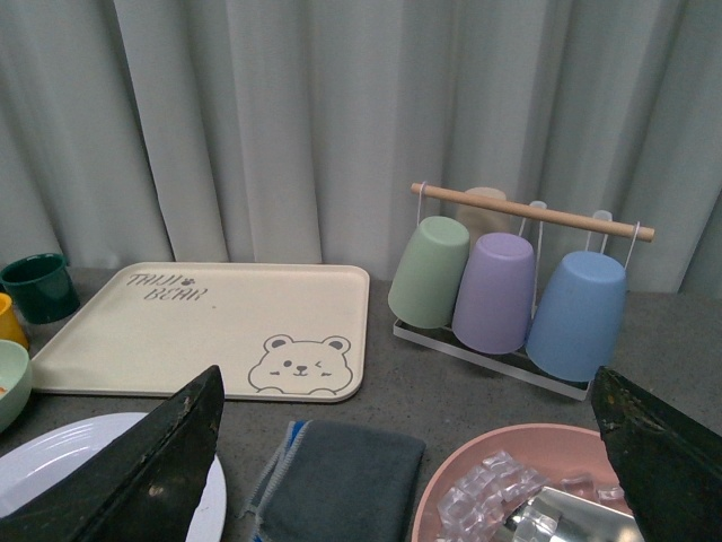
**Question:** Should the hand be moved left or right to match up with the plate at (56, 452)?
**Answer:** Left.

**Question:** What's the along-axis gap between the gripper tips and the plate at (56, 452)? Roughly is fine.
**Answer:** 8 in.

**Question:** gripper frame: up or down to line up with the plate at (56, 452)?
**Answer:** Down.

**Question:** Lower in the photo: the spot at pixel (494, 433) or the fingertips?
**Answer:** The spot at pixel (494, 433).

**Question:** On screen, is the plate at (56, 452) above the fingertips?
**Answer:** No.

